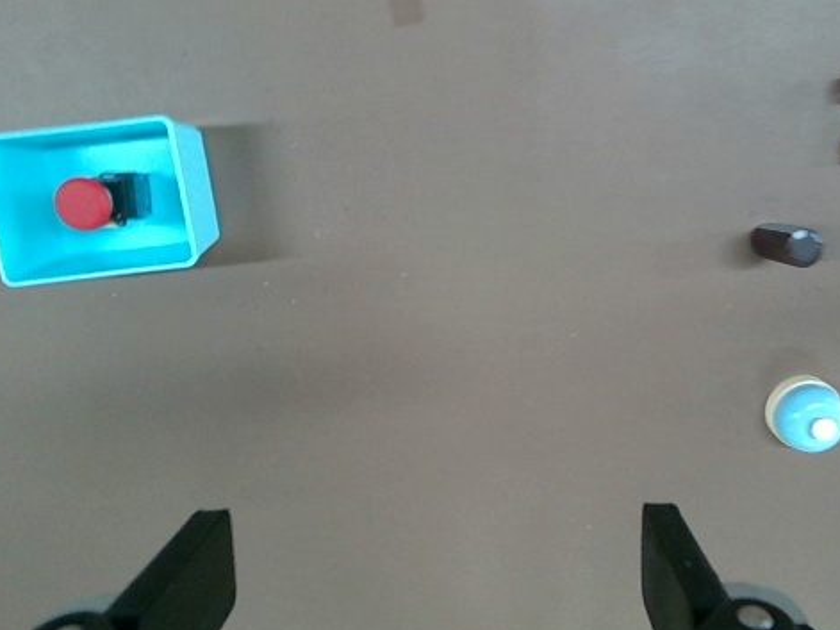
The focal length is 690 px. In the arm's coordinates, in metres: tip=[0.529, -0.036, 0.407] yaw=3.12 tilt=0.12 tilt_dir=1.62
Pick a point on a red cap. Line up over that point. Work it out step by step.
Red cap: pixel (84, 204)
Where the gripper would land: (468, 235)
Offset right in the image ≈ -0.268 m
Offset up in the image ≈ 0.040 m
Image right, in the arm's axes = (cos(yaw), sin(yaw)) = (cos(3.12), sin(3.12)) = (-1.000, 0.022)
Image up, in the arm's axes = (-sin(yaw), cos(yaw)) = (-0.022, -1.000)
Move = offset right * image right + offset up * image up = -0.268 * (-1.000, 0.022) + 0.040 * (-0.022, -1.000) = (0.267, -0.046) m
Goal = tip + move = (0.529, -0.036) + (0.267, -0.046) = (0.796, -0.082) m
Length of the move = sqrt(0.267^2 + (-0.046)^2) = 0.271 m
Lined up to begin with (within 0.02 m)? 0.271 >= 0.02, so no
